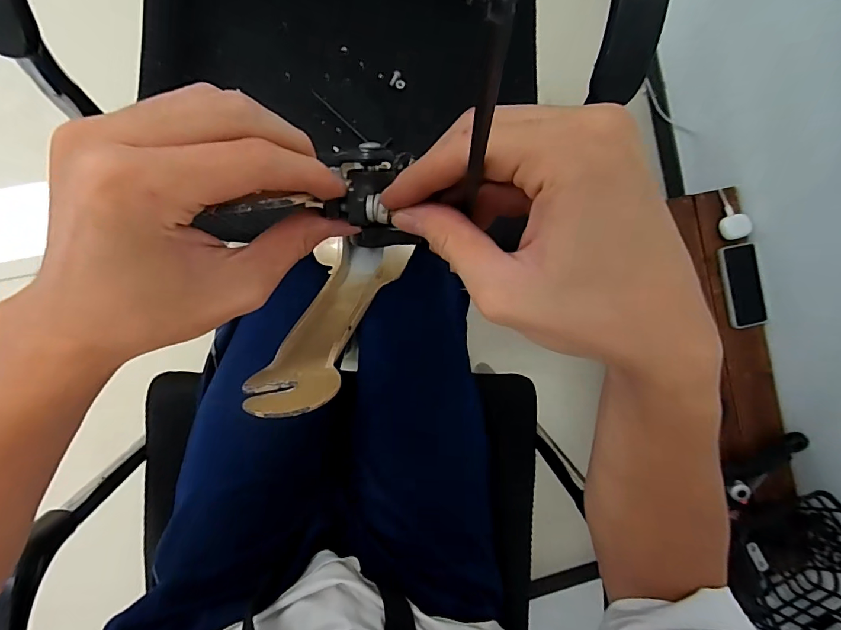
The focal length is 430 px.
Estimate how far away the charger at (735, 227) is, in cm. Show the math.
Opposite edges: (718, 227), (752, 227)
True span: about 6.8 cm
Apparent span = 752 - 718 = 34 px
Depth = focal length * true span / apparent span = 430 * 6.8 / 34 = 86.0 cm
